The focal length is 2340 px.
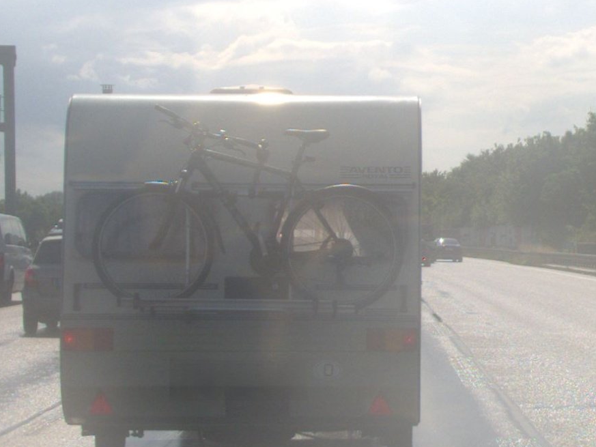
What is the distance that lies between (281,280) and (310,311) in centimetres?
33

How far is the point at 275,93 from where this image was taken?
14.7 metres

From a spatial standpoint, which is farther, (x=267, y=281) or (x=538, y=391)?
(x=538, y=391)

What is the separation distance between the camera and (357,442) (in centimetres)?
1364

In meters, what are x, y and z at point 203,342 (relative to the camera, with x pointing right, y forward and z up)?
(-0.55, 13.60, -0.69)

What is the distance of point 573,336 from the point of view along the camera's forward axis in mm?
35279

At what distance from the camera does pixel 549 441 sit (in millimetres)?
17296

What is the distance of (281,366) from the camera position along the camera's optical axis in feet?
44.7

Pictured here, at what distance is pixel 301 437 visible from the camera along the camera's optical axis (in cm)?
1416

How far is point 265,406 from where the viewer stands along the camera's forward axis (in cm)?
1368

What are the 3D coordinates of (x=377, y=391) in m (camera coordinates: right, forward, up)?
(0.46, 13.57, -0.97)

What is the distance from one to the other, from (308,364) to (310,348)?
0.10 metres

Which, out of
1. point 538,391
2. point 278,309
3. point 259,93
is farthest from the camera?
point 538,391

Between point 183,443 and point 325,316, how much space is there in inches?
50.1

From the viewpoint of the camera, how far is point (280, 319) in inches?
525

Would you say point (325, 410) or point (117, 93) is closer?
point (325, 410)

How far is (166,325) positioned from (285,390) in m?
0.80

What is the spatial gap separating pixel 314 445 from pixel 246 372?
1.90 ft

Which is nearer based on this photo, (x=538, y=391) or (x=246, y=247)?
(x=246, y=247)

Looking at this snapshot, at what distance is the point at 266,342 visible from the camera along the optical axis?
13.6 metres

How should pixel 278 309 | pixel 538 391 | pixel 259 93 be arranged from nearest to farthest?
pixel 278 309 → pixel 259 93 → pixel 538 391

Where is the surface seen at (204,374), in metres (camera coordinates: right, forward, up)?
(-0.55, 13.70, -0.88)

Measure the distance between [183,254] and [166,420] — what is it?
0.97m
